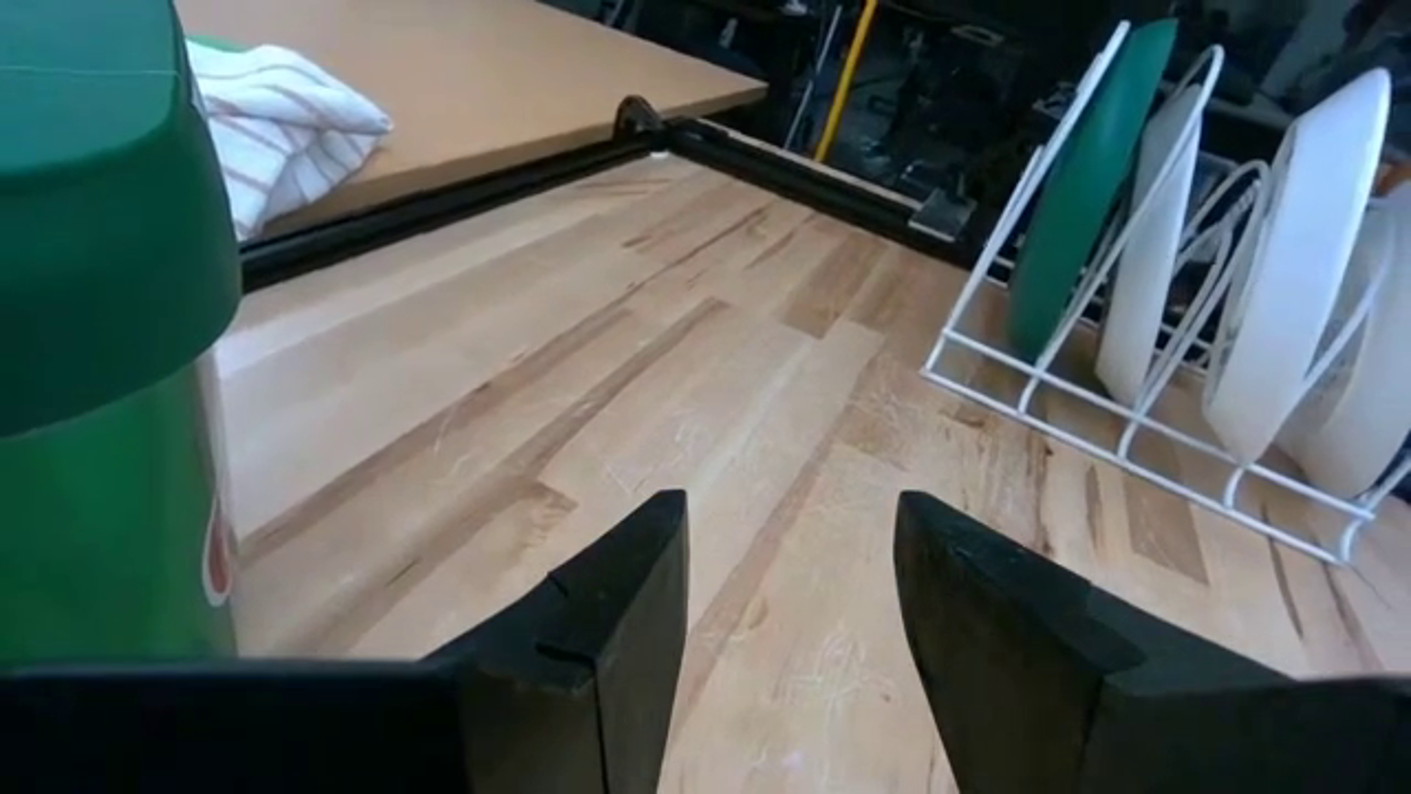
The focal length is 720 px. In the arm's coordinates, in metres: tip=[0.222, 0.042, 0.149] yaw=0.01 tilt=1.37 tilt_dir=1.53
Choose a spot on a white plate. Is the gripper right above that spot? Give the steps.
White plate: at (1301, 252)
Spot straight below the gripper: below the image
Error right in the image ≈ 0.297 m
Error up in the image ≈ 0.268 m
Image right, in the arm's axes = (cos(yaw), sin(yaw)) = (cos(0.01), sin(0.01)) = (1.000, 0.010)
Image up, in the arm's axes = (-sin(yaw), cos(yaw)) = (-0.010, 1.000)
Move = error right × image right + error up × image up = 0.297 × (1.000, 0.010) + 0.268 × (-0.010, 1.000) = (0.294, 0.271) m
Target = tip + move = (0.222, 0.042) + (0.294, 0.271) = (0.516, 0.313) m
Distance to move = √(0.294² + 0.271²) = 0.400 m
Lined up (within 0.02 m)? 0.400 ≥ 0.02, so no
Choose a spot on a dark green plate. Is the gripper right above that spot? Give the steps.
Dark green plate: at (1094, 188)
Spot straight below the gripper: below the image
Error right in the image ≈ 0.233 m
Error up in the image ≈ 0.367 m
Image right, in the arm's axes = (cos(yaw), sin(yaw)) = (cos(0.01), sin(0.01)) = (1.000, 0.010)
Image up, in the arm's axes = (-sin(yaw), cos(yaw)) = (-0.010, 1.000)
Move = error right × image right + error up × image up = 0.233 × (1.000, 0.010) + 0.367 × (-0.010, 1.000) = (0.229, 0.369) m
Target = tip + move = (0.222, 0.042) + (0.229, 0.369) = (0.451, 0.411) m
Distance to move = √(0.229² + 0.369²) = 0.434 m
Lined up (within 0.02 m)? 0.434 ≥ 0.02, so no
